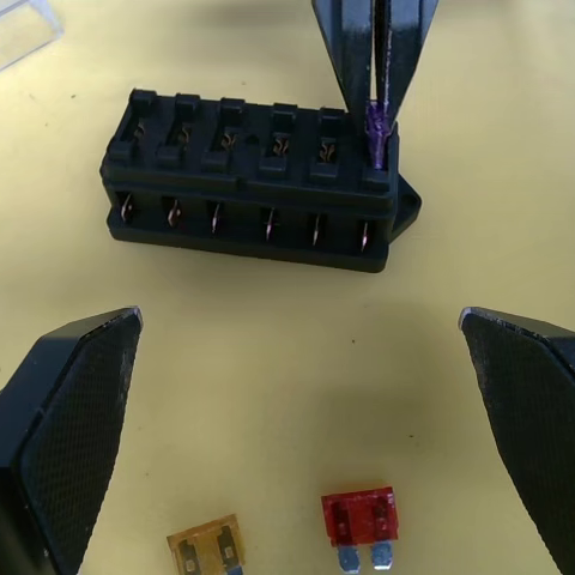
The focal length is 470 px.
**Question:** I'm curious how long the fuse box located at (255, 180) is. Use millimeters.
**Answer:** Around 100 mm.

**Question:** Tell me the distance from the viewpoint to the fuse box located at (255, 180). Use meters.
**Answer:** Around 0.135 m.

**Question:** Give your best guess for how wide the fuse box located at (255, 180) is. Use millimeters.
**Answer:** Around 47 mm.

